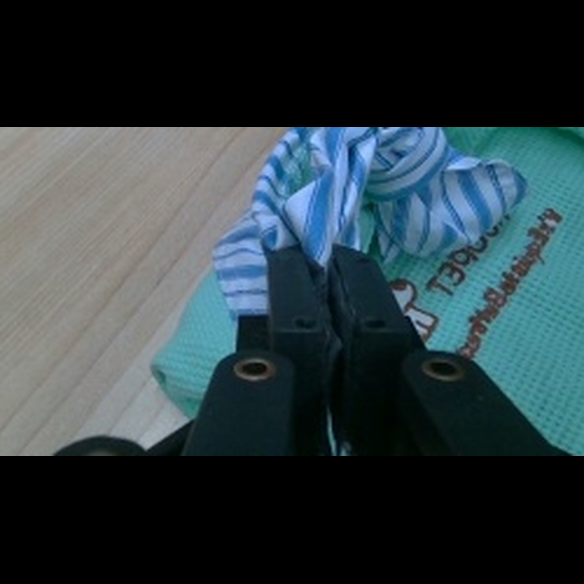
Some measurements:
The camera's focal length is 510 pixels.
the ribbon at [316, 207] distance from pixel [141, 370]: 0.108 m
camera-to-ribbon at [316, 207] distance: 0.093 m
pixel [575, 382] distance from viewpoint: 0.176 m
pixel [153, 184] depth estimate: 0.201 m
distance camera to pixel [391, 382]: 0.077 m
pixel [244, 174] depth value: 0.203 m
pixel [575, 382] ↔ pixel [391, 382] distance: 0.129 m
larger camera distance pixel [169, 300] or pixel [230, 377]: pixel [169, 300]
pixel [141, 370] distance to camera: 0.174 m
